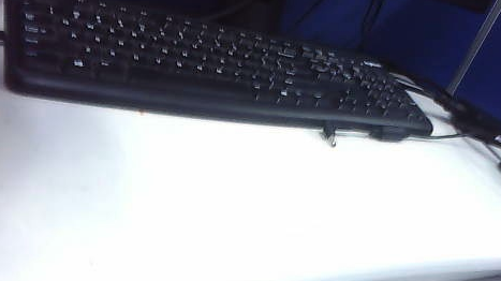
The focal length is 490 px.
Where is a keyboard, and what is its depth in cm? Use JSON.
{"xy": [75, 47], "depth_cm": 40.1}
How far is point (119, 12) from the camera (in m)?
0.477
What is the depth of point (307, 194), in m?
0.380
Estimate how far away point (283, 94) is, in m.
0.478
